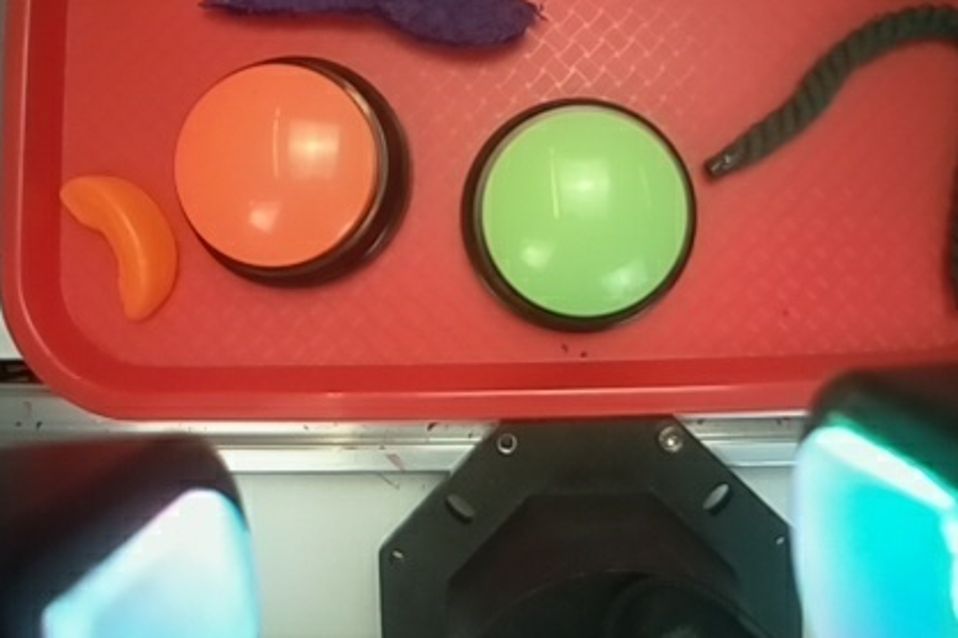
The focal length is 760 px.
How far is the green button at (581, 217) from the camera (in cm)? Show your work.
Actual size ≈ 8.4 cm
Opposite edges: (498, 134), (660, 296)
Size in the image = √((660 - 498)² + (296 - 134)²) = 229 px
Depth = focal length × actual size / size in the image = 760 × 8.4 / 229 = 27.9 cm
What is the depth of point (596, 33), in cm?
30.9
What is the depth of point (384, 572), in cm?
28.5
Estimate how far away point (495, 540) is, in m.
0.275
